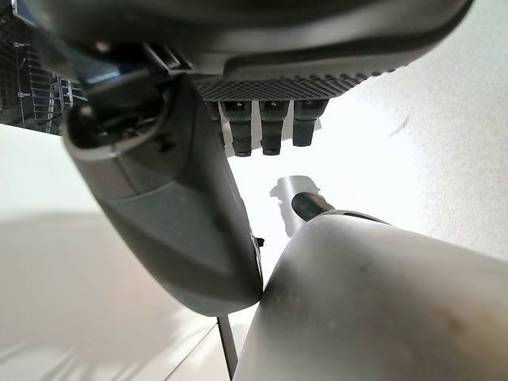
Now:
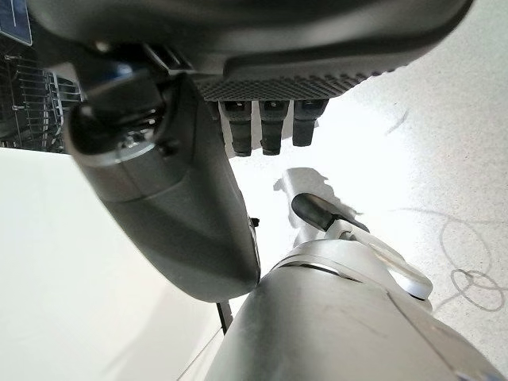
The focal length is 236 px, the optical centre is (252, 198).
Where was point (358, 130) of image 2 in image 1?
[360, 134]
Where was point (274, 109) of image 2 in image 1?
on the gripper
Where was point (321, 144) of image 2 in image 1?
[320, 147]
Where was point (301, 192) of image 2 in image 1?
[300, 192]
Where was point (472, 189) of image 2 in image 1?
[468, 195]
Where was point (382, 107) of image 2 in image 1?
[383, 112]
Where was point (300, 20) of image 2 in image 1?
on the gripper
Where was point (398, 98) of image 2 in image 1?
[399, 104]
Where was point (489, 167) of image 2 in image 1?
[485, 174]
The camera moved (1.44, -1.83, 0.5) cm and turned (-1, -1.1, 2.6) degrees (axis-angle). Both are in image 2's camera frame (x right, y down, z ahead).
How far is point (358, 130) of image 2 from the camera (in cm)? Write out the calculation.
Same point in image 1: (360, 134)
Lens distortion: small
With the camera's turn undone = (360, 134) rotated by (1, 1.1, -2.6) degrees = (363, 124)
Parallax in y = 124 - 130 = -6 px, too small to triangulate
Depth by eye ~ 60.5 cm
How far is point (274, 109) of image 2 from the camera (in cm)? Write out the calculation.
Same point in image 1: it moves with the camera, so can't triangulate
Depth by eye ~ 13.4 cm
